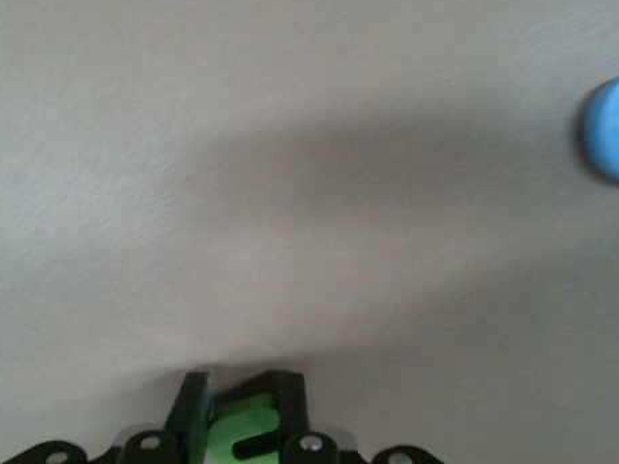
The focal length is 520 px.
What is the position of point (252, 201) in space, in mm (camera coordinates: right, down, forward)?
(-17, -9, 154)

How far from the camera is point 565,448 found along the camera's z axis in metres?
0.17

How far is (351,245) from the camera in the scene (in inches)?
6.16

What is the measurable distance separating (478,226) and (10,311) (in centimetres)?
14.5

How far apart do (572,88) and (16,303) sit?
17.8 cm

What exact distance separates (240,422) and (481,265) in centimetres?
8.5

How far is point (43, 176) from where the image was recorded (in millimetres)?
151

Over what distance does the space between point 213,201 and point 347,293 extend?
4.9 centimetres

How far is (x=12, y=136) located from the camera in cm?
14.9

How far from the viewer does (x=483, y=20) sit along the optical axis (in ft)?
0.49

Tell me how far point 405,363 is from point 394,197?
0.167 feet

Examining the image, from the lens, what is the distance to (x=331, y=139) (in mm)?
153

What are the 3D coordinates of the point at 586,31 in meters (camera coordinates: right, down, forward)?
(0.079, -0.057, 0.151)

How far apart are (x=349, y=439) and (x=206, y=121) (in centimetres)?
10.6

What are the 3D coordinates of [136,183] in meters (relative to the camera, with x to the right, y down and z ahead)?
(-0.052, -0.014, 0.152)

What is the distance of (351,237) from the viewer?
156 millimetres

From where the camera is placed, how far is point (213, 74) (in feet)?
0.49

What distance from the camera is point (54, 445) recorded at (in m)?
0.11
